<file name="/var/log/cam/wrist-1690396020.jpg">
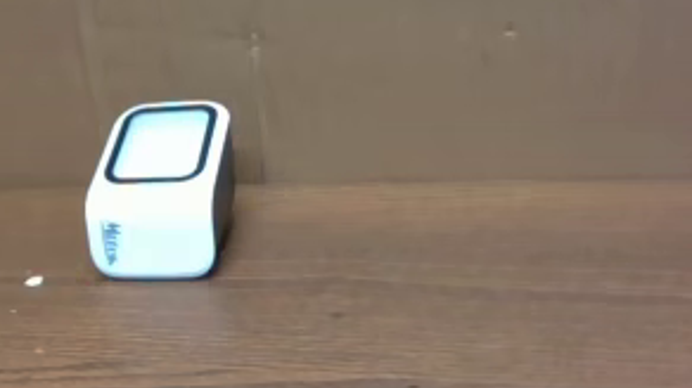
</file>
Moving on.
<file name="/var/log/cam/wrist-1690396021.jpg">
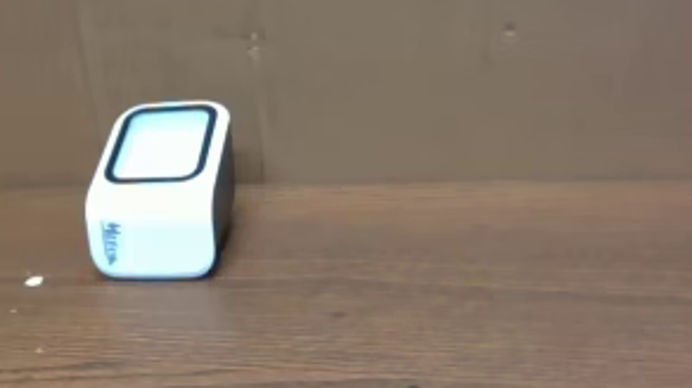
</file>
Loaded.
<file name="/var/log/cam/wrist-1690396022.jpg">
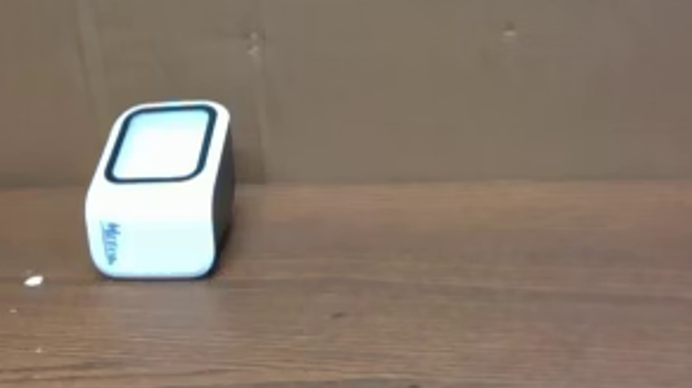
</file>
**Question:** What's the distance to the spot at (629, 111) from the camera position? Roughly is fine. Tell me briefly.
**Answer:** Around 602mm.

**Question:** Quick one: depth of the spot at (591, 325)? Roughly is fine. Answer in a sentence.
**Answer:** It's roughly 451mm from the lens.

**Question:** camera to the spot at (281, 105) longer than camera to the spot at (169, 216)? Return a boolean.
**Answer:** True

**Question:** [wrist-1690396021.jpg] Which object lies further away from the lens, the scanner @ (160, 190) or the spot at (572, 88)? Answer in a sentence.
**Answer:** It would be the spot at (572, 88).

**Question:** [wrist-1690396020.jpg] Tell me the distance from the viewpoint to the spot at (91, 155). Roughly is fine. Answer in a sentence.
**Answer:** The spot at (91, 155) sits about 678mm away.

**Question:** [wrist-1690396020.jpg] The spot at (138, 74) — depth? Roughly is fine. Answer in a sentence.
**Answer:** It's about 640mm away.

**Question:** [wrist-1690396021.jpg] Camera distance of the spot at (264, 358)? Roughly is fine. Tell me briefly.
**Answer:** 432mm or so.

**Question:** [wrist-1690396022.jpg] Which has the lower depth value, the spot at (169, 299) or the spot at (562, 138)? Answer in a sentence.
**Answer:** The nearer one is the spot at (169, 299).

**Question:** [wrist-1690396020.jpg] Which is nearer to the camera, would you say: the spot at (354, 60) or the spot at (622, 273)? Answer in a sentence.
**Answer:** The closer one is the spot at (622, 273).

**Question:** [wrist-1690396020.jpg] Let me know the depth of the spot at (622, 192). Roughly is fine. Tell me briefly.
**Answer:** Around 603mm.

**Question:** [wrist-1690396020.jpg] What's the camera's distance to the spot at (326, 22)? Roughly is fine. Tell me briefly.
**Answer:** About 603mm.

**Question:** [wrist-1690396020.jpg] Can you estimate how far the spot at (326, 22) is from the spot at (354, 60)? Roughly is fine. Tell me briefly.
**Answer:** About 37mm, straight-line.

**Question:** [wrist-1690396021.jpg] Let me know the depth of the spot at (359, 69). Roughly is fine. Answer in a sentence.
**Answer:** It's roughly 615mm from the lens.

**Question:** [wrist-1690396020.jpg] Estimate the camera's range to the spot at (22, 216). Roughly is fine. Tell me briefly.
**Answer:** Roughly 632mm.

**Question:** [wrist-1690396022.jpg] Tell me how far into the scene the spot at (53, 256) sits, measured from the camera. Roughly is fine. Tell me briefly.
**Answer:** Roughly 558mm.

